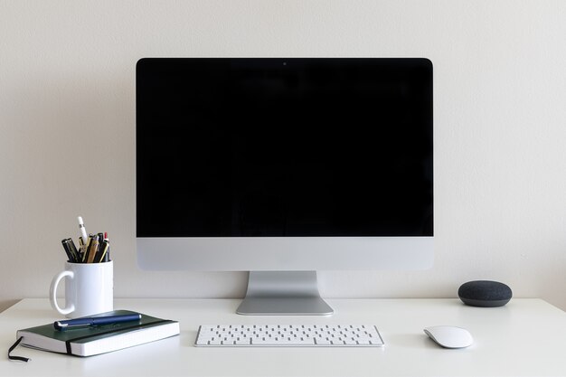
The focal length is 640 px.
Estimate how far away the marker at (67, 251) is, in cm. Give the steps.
Edge pixels: (65, 238), (73, 262)
Real span across the line of sight ≈ 5.3 cm
Span in pixels = √((73 - 65)² + (262 - 238)²) = 25 px
Depth = focal length · real span / span in pixels = 640 · 5.3 / 25 = 135.7 cm
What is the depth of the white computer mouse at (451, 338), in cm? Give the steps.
Edge pixels: (423, 332), (471, 335)
Real span across the line of sight ≈ 8.4 cm
Span in pixels = √((471 - 423)² + (335 - 332)²) = 48 px
Depth = focal length · real span / span in pixels = 640 · 8.4 / 48 = 112.0 cm
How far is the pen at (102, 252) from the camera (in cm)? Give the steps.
Edge pixels: (107, 239), (98, 263)
Real span across the line of sight ≈ 5.4 cm
Span in pixels = √((107 - 98)² + (263 - 239)²) = 26 px
Depth = focal length · real span / span in pixels = 640 · 5.4 / 26 = 132.9 cm
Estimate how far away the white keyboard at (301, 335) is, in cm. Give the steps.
Edge pixels: (196, 335), (381, 335)
Real span across the line of sight ≈ 33.1 cm
Span in pixels = 381 - 196 = 185 px
Depth = focal length · real span / span in pixels = 640 · 33.1 / 185 = 114.5 cm
